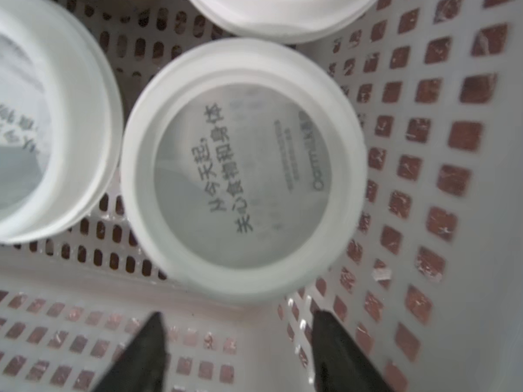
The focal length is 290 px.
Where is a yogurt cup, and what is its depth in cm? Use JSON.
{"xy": [245, 178], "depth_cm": 8.8}
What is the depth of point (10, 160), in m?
0.090
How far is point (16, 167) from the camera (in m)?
0.090
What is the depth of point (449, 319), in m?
0.069
